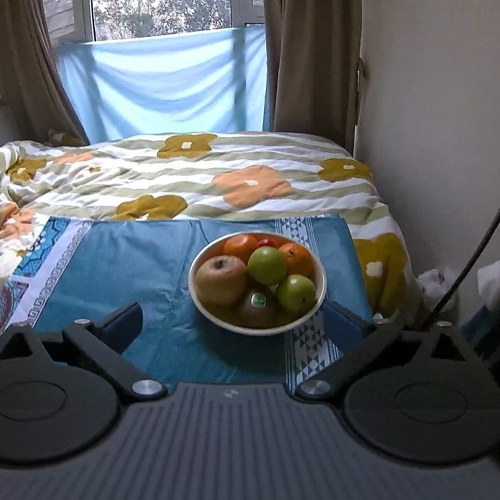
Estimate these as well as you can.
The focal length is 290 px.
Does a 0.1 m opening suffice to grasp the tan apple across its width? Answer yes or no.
Yes.
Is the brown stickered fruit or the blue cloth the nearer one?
Closer: the brown stickered fruit
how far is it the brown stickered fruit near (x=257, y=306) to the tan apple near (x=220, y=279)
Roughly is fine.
About 0.06 m.
